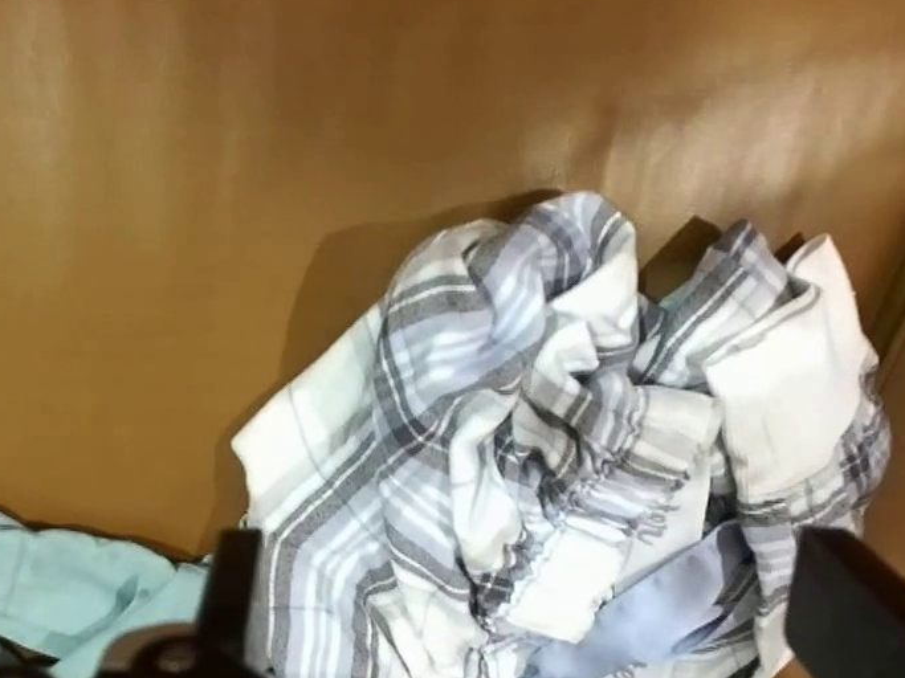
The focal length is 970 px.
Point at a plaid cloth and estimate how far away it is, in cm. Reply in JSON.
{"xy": [542, 419], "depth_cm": 38.4}
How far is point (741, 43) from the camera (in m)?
0.404
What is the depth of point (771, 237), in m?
0.443
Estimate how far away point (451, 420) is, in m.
0.373
